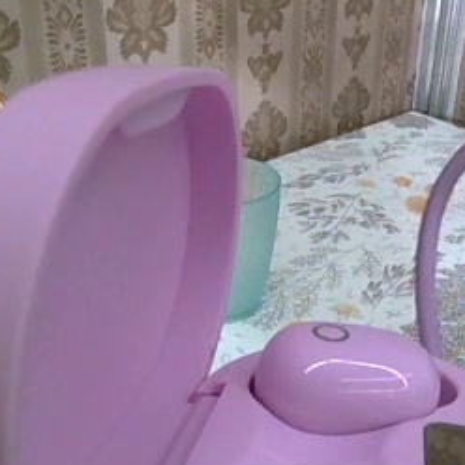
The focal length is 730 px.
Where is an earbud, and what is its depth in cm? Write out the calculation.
Position in the image: (327, 379)
Endpoints: (254, 378), (439, 378)
Size in pixels = 439 - 254 = 185 px
Physical size ≈ 2.1 cm
Depth = focal length × physical size / size in pixels = 730 × 2.1 / 185 = 8.3 cm
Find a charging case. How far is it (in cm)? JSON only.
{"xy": [72, 447], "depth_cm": 6.5}
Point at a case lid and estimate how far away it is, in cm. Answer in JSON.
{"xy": [68, 287], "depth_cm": 6.4}
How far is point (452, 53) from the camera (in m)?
0.92
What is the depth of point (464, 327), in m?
0.52
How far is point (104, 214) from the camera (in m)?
0.07
